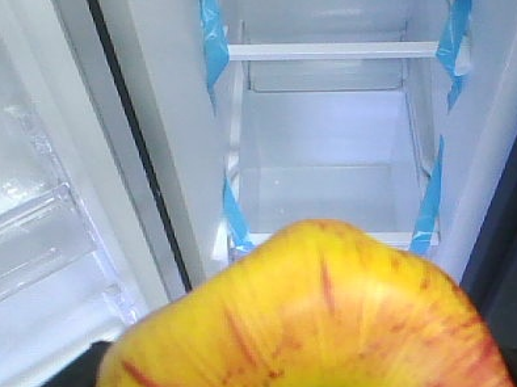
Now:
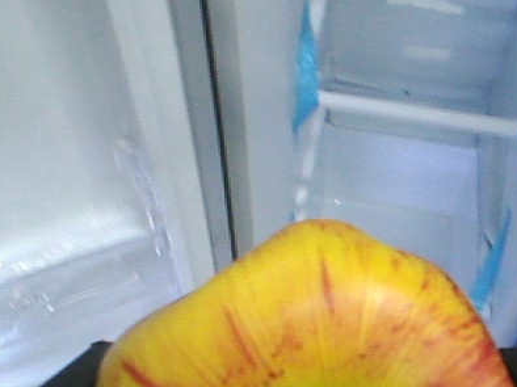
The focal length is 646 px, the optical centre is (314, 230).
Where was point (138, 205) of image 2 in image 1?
[41, 173]
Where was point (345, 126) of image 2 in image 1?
[268, 90]
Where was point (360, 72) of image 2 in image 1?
[273, 31]
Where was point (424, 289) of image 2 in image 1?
moved
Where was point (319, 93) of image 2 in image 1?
[228, 47]
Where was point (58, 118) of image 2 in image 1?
out of view
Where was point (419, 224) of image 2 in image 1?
[360, 178]
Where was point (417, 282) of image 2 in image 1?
moved
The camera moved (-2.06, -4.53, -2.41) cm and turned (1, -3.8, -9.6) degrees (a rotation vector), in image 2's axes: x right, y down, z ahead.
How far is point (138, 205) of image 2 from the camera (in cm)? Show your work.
Same point in image 1: (41, 173)
Lens distortion: small
Corrected for the turn = (41, 173) rotated by (-1, 3.8, 9.6) degrees = (102, 146)
Disparity in y = 146 − 205 = -59 px
Pixels from centre = 146 − 230 = -84 px
Depth = (focal length × move down − pixels from centre × move ahead) / disparity = (646 × (-4.53) − (-84) × (-2.41)) / (-59) = (-2926.38 − 202.44) / (-59) = -3128.82 / (-59) = 53.0 cm
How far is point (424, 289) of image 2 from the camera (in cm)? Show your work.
Same point in image 1: it moved, so can't triangulate
Estimated depth ≈ 9.4 cm
